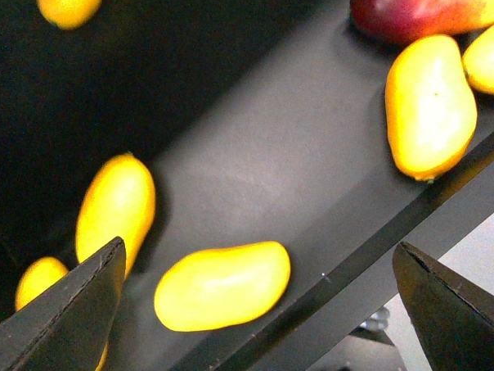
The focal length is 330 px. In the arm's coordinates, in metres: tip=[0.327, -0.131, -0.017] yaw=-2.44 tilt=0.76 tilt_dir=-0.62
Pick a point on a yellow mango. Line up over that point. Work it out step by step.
Yellow mango: pixel (222, 285)
Spot straight below the gripper: (286, 249)
Gap right in the image ≈ -0.043 m
Gap up in the image ≈ -0.026 m
Image right, in the arm's axes = (cos(yaw), sin(yaw)) = (cos(-2.44), sin(-2.44)) = (-0.764, -0.645)
Image up, in the arm's axes = (-sin(yaw), cos(yaw)) = (0.645, -0.764)
Move = gap right × image right + gap up × image up = -0.043 × (-0.764, -0.645) + (-0.026) × (0.645, -0.764) = (0.016, 0.048) m
Goal = tip + move = (0.327, -0.131) + (0.016, 0.048) = (0.343, -0.083) m
Length of the move = √(0.016² + 0.048²) = 0.051 m
Lined up before moving (within 0.02 m)? 0.051 ≥ 0.02, so no
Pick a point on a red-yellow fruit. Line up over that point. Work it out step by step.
Red-yellow fruit: pixel (420, 6)
Spot straight below the gripper: (286, 249)
Gap right in the image ≈ 0.096 m
Gap up in the image ≈ 0.163 m
Image right, in the arm's axes = (cos(yaw), sin(yaw)) = (cos(-2.44), sin(-2.44)) = (-0.764, -0.645)
Image up, in the arm's axes = (-sin(yaw), cos(yaw)) = (0.645, -0.764)
Move = gap right × image right + gap up × image up = 0.096 × (-0.764, -0.645) + 0.163 × (0.645, -0.764) = (0.032, -0.186) m
Goal = tip + move = (0.327, -0.131) + (0.032, -0.186) = (0.359, -0.317) m
Length of the move = √(0.032² + (-0.186)²) = 0.189 m
Lined up before moving (within 0.02 m)? 0.189 ≥ 0.02, so no
